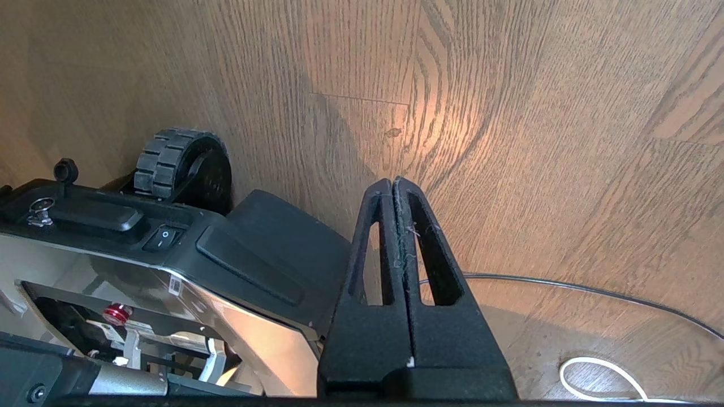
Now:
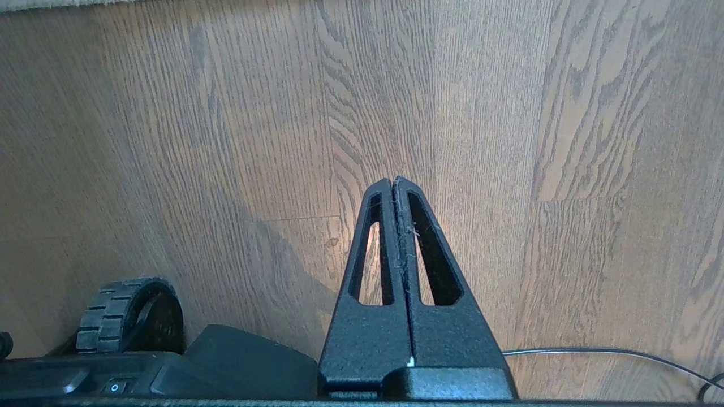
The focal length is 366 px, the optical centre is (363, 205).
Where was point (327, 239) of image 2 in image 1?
[388, 128]
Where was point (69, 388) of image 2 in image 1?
[125, 226]
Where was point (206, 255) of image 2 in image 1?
[259, 119]
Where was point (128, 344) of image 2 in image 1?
[179, 194]
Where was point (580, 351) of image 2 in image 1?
[621, 298]
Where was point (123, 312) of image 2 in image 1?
[175, 162]
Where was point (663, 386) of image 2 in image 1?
[694, 348]
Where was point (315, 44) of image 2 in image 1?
out of view
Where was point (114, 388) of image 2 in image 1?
[165, 234]
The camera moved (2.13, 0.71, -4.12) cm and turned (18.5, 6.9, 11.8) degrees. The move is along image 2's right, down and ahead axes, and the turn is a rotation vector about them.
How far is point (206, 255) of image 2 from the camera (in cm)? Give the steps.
In image 1: (259, 119)
Lens distortion: small
With the camera's turn undone = (259, 119) rotated by (-18.5, -6.9, -11.8) degrees = (207, 265)
Parallax in y = 265 − 255 = 10 px
Pixels from centre = 265 − 205 = 60 px
Depth = (focal length × move down − pixels from centre × move ahead) ÷ parallax = (366 × 0.71 − 60 × (-4.12)) ÷ 10 = (259.86 − (-247.2)) ÷ 10 = 507.06 ÷ 10 = 50.7 cm
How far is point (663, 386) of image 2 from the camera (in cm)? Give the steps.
In image 1: (694, 348)
Lens distortion: small
With the camera's turn undone = (694, 348) rotated by (-18.5, -6.9, -11.8) degrees = (699, 405)
Parallax in x = 699 − 663 = 36 px
Pixels from centre = 699 − 363 = 336 px
Depth = (focal length × move right − pixels from centre × move ahead) ÷ parallax = (366 × 2.13 − 336 × (-4.12)) ÷ 36 = (779.58 − (-1384.32)) ÷ 36 = 2163.9 ÷ 36 = 60.1 cm
